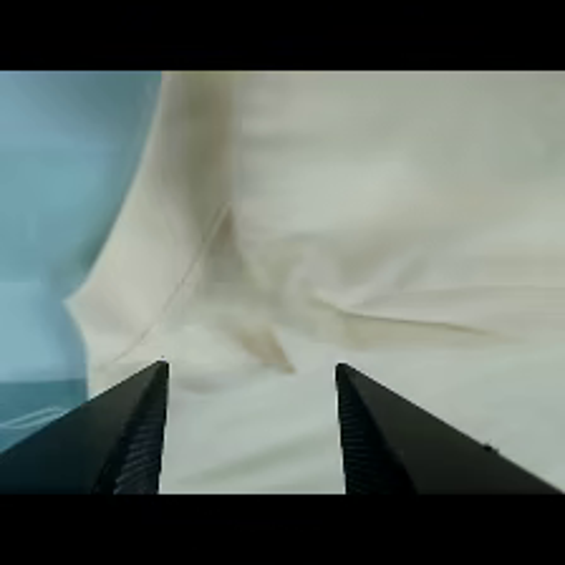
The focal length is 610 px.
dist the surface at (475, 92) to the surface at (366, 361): 10.8 centimeters
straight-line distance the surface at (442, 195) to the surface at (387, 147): 2.9 centimeters
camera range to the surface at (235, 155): 16.9 centimeters
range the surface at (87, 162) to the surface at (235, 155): 4.0 centimeters
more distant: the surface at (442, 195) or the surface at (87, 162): the surface at (442, 195)
